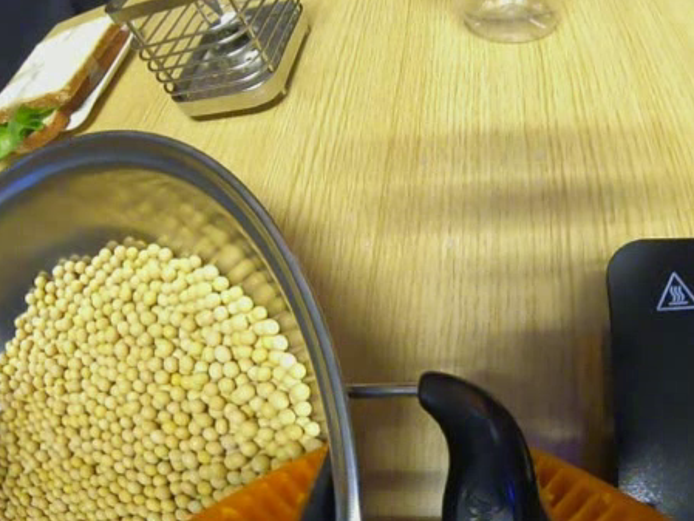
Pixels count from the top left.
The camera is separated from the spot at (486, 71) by 237 mm.
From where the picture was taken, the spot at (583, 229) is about 180 mm away.
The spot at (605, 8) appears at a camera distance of 238 mm.
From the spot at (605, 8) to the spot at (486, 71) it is 106 mm.
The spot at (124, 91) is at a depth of 328 mm.
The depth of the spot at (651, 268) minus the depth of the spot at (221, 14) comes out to -106 mm.
